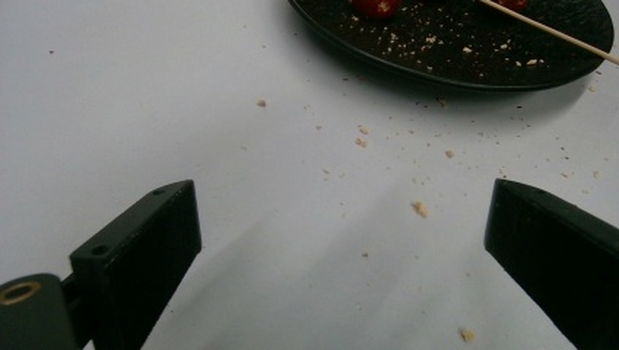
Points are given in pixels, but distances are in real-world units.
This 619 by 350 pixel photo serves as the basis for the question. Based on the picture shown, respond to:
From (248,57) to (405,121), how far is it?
95 millimetres

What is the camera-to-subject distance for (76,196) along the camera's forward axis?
0.128 meters

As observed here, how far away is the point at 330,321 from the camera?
4.31 inches

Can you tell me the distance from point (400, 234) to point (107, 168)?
12.8cm

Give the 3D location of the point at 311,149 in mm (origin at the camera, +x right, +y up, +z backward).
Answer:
(1, 12, -150)

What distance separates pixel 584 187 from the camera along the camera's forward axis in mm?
149

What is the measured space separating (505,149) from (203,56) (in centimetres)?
17.0

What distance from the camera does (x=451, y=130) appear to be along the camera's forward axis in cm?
16.3

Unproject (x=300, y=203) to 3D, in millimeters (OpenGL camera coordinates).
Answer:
(-4, -12, -134)

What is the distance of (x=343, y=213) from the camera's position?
5.22 inches

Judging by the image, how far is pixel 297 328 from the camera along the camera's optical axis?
0.108 metres

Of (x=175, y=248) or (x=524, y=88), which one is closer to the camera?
(x=175, y=248)

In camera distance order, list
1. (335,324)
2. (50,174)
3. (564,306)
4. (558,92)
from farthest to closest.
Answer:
(558,92) → (50,174) → (335,324) → (564,306)

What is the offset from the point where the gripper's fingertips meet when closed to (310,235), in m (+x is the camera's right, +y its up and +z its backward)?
(-0.009, -0.017, -0.013)

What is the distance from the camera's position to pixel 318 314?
0.111 metres

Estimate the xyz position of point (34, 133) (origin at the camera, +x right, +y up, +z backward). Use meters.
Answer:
(-0.126, 0.019, -0.144)

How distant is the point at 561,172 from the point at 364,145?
0.318 ft

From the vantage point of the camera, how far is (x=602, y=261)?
61mm

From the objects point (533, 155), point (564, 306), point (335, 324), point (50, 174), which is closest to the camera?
point (564, 306)

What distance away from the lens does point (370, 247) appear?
12.6 centimetres

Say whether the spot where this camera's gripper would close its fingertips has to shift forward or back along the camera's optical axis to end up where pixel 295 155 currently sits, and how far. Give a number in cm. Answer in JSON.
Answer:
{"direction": "forward", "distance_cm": 3.3}

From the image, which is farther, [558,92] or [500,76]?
[558,92]

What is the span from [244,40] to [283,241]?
0.426ft

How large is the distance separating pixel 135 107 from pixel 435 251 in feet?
0.505

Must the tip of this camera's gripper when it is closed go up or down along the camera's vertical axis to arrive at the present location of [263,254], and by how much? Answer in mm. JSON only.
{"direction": "down", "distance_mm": 23}

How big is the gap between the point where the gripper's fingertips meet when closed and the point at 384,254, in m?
0.033

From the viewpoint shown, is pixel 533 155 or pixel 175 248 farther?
pixel 533 155
